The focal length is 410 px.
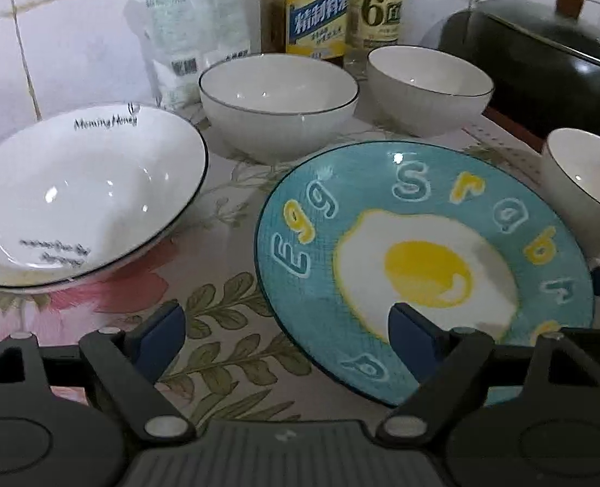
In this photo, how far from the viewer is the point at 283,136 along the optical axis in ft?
0.87

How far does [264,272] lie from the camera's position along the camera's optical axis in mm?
196

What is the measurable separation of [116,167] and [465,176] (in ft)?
0.86

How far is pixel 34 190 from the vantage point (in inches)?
10.44

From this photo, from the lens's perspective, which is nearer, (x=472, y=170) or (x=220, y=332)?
(x=220, y=332)

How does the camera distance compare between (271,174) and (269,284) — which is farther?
(271,174)

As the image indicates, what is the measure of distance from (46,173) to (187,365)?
0.667 ft

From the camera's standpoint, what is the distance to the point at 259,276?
192 millimetres

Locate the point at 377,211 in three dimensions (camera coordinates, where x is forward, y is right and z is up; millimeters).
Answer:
(270, 52, 21)

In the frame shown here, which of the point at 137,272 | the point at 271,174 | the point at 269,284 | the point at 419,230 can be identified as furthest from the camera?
the point at 271,174

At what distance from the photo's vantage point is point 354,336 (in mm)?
201

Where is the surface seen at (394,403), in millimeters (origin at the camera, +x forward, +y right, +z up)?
(152, 38, -64)

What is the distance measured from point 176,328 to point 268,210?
11.1cm

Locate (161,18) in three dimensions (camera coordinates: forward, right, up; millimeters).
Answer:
(307, -122, 198)

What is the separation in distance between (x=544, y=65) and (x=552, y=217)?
0.743ft

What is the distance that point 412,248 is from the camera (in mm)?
248

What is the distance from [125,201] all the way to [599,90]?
0.47 meters

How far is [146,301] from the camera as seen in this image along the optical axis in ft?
0.71

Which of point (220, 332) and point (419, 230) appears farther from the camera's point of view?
point (419, 230)

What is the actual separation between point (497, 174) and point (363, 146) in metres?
0.10

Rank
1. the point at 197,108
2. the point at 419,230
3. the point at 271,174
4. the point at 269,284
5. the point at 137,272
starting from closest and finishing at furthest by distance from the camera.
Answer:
the point at 269,284
the point at 137,272
the point at 419,230
the point at 271,174
the point at 197,108

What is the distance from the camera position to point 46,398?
0.201 feet

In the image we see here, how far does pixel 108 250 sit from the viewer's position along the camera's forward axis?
232mm
